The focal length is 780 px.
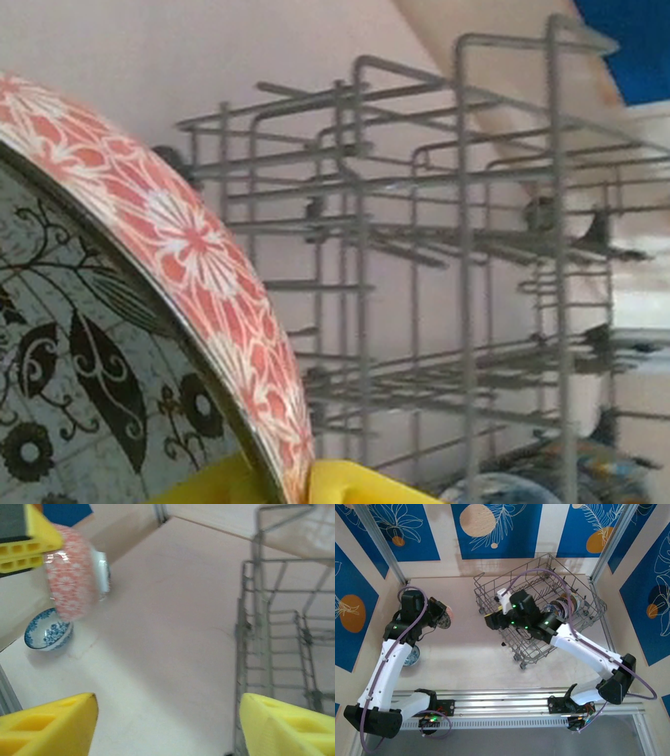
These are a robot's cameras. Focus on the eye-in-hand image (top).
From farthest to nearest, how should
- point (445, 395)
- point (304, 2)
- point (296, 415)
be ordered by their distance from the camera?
point (445, 395) > point (304, 2) > point (296, 415)

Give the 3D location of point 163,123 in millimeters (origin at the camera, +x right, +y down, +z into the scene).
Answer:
(-99, -74, 442)

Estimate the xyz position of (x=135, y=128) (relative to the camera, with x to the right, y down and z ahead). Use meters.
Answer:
(-0.112, -0.069, 0.427)

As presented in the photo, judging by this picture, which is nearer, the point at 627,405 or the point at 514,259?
the point at 514,259

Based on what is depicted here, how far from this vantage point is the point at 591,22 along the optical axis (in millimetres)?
602

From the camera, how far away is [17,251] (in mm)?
133

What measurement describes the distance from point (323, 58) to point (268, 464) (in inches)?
19.96

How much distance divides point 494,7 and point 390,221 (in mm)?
197

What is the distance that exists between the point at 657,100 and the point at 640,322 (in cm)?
39.0

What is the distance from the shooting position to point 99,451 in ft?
0.440

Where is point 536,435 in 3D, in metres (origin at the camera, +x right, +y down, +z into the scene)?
(0.174, 0.159, 0.699)

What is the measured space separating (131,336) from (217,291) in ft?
0.171

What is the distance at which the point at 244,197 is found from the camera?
46.0 centimetres

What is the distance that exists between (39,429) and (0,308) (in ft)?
0.074

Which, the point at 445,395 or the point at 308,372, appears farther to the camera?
the point at 445,395

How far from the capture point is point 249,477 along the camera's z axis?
0.281ft

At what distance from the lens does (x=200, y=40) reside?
0.466 m

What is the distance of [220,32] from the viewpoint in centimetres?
48.0

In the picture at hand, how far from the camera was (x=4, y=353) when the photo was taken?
0.454 ft

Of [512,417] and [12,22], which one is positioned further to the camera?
[512,417]

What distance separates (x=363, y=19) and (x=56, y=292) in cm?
50.3

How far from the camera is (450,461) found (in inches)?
24.11

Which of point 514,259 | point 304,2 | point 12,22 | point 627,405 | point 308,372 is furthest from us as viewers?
point 627,405
